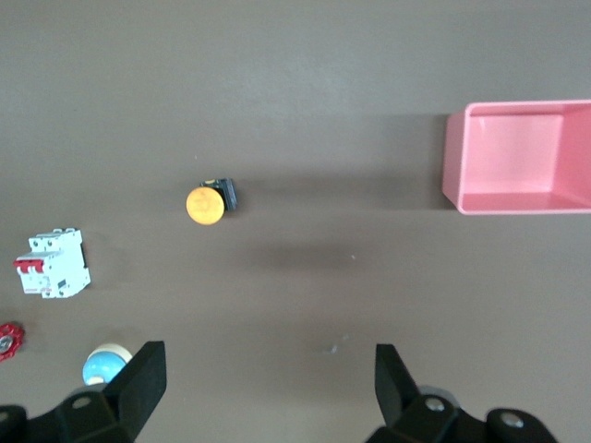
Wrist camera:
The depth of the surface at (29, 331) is 0.499 meters.
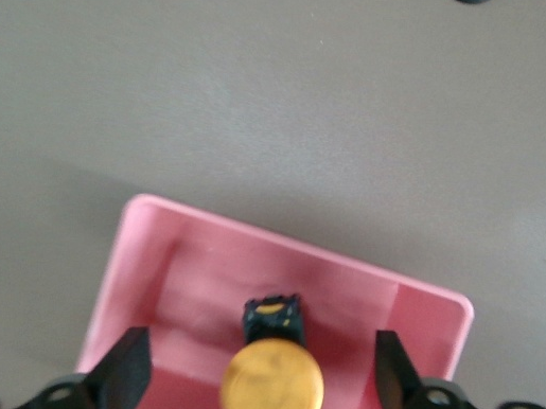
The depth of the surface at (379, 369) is 0.143 meters.
